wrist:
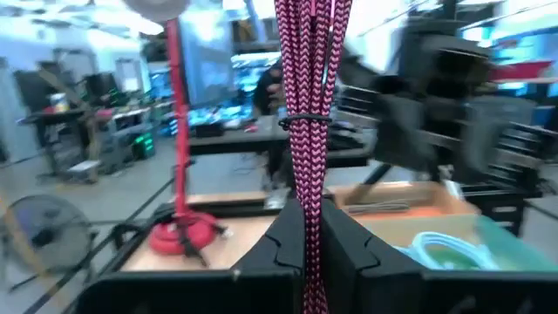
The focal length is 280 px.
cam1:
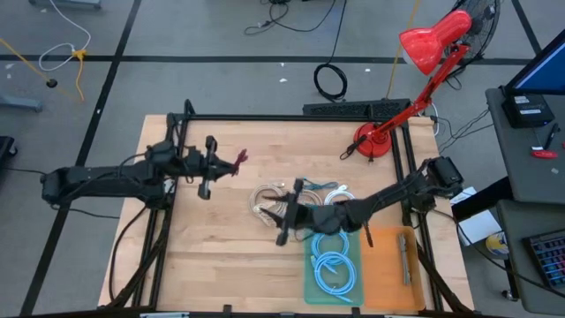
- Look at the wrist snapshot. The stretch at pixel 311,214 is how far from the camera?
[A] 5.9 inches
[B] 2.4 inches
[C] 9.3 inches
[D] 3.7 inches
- [D] 3.7 inches
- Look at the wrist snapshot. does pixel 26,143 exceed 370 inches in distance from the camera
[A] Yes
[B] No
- [B] No
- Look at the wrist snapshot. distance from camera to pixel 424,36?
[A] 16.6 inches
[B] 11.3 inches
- [B] 11.3 inches
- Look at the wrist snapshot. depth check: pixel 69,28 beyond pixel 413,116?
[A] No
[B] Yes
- [B] Yes
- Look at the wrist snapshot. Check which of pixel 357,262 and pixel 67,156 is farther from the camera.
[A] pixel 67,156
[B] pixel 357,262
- [A] pixel 67,156
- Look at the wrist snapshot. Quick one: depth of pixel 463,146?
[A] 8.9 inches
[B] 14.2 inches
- [A] 8.9 inches
